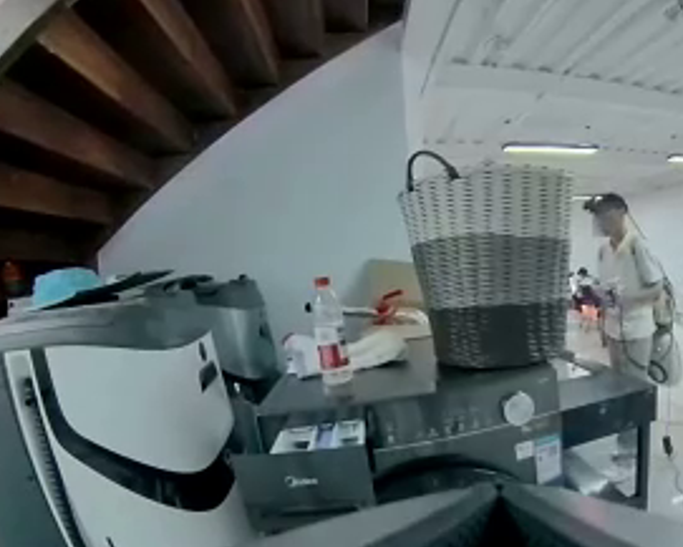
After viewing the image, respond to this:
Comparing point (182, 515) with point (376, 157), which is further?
point (376, 157)

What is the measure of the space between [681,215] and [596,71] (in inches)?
122.71

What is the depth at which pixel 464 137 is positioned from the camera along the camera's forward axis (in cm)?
396.9

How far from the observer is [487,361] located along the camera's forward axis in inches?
28.50

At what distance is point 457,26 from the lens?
1854mm

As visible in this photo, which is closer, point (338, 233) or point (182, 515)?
point (182, 515)

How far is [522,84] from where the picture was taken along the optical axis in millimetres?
2640

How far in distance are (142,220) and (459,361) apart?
6.342 ft

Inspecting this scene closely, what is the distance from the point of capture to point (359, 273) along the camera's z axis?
2137 mm

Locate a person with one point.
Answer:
(626, 293)

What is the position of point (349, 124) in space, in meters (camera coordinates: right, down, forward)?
(0.011, -0.819, 2.105)

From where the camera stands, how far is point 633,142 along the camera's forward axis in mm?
3451

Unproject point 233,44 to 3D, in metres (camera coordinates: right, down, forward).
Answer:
(-0.515, -0.964, 1.599)

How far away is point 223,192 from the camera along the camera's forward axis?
2.109m

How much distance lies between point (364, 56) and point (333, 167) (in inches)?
26.54

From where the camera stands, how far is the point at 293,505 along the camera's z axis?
20.82 inches

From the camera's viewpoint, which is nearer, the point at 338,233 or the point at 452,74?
the point at 338,233

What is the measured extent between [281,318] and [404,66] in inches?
62.81

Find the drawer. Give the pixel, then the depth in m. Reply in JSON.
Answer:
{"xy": [303, 465], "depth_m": 0.526}
